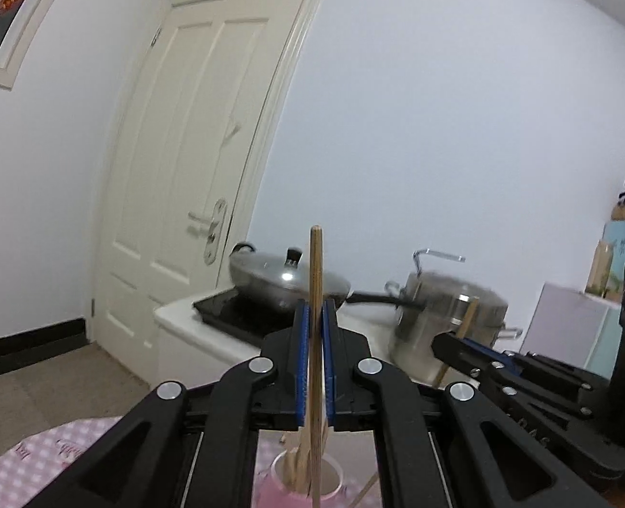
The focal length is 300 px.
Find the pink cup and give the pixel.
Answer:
[287,507]

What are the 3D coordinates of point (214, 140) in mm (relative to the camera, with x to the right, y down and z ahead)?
(-386, -439, 1058)

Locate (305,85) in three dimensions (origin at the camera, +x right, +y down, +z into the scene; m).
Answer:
(-0.028, -0.611, 0.957)

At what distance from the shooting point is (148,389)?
123.0cm

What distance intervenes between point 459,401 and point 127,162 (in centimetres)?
154.5

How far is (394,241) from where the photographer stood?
36.61 inches

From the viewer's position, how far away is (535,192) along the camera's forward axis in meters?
0.792

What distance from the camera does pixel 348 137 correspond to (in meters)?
0.937

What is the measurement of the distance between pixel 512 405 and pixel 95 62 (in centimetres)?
174.2

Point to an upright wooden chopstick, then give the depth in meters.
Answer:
(316, 264), 0.136 meters

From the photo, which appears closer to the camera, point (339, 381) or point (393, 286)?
point (339, 381)

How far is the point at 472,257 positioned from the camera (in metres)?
0.871

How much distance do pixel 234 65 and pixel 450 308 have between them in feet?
3.848

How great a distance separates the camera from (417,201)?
901 mm

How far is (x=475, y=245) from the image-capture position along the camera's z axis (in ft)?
2.840

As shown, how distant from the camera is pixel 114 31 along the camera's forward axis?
93.4cm

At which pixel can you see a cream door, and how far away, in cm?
(198, 168), 108.4 cm

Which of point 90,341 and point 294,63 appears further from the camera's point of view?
point 90,341

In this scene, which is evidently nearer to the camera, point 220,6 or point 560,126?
point 560,126

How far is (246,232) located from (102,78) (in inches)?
45.27
